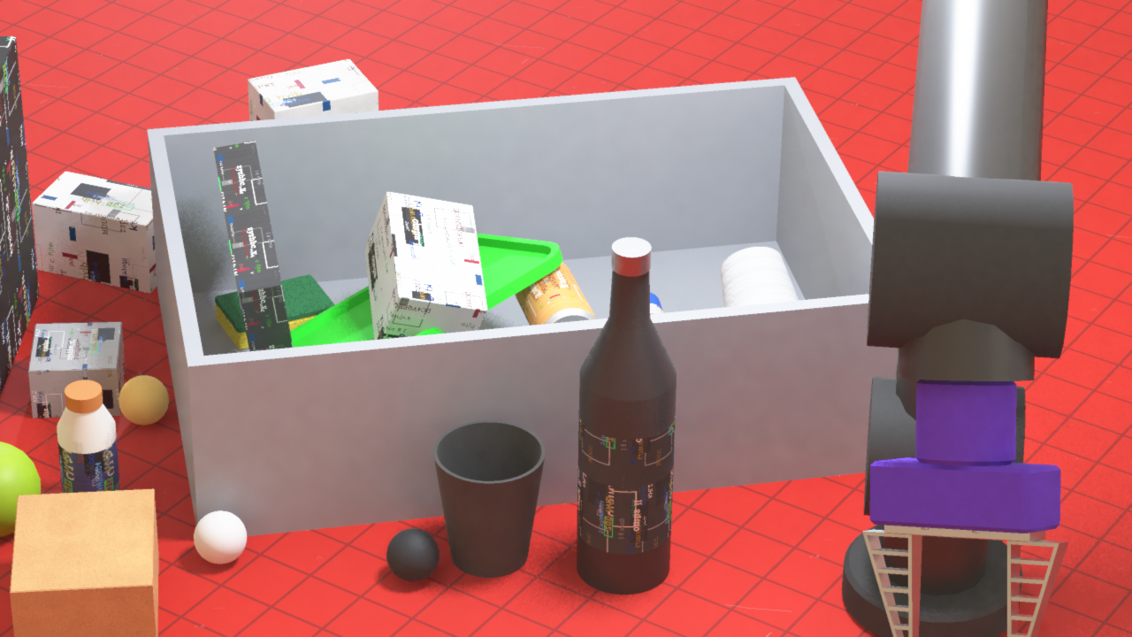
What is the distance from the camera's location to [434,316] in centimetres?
262.5

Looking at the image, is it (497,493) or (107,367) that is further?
(107,367)

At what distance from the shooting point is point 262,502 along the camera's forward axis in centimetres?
257.1

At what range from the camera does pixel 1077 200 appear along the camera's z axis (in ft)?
10.10

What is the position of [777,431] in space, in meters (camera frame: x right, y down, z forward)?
(0.177, 0.094, 2.634)

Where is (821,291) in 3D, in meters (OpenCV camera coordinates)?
(0.231, -0.024, 2.847)

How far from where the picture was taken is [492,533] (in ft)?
8.23

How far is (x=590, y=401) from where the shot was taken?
2443mm

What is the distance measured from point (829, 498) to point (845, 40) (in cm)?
85.7

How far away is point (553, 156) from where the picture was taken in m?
2.90

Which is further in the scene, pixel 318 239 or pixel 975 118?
pixel 318 239

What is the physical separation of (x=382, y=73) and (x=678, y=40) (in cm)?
32.4

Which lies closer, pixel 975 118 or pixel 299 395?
pixel 975 118

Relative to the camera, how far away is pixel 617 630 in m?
2.48

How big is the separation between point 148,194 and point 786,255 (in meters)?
0.60

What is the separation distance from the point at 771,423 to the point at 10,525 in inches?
24.90

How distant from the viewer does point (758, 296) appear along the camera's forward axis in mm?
2662
